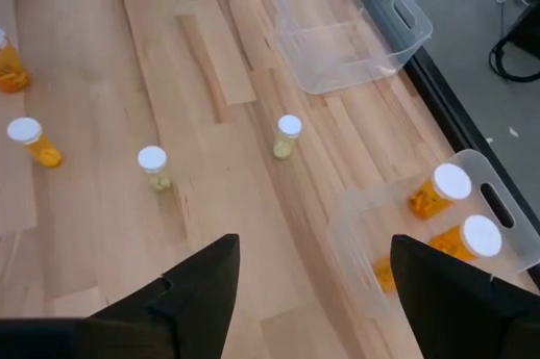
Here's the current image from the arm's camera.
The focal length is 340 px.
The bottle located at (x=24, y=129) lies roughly 0.35 m from the fingertips.
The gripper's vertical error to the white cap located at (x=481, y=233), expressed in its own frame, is 0.11 m down.
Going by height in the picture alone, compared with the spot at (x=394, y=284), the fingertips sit higher.
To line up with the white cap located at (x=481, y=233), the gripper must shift right.
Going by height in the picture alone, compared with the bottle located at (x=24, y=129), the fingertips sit lower.
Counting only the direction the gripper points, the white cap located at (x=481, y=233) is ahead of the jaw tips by 0.22 m.
